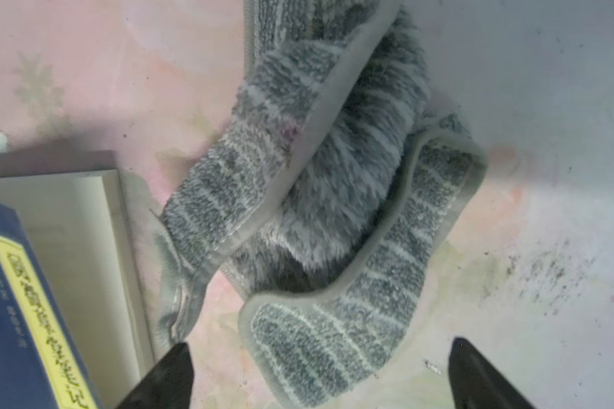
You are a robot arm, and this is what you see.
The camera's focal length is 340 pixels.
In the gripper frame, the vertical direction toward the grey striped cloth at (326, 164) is up.
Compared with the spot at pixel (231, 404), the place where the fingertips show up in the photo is higher.
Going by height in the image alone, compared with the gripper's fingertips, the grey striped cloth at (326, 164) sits higher.
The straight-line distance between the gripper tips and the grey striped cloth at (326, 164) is 0.051 m.
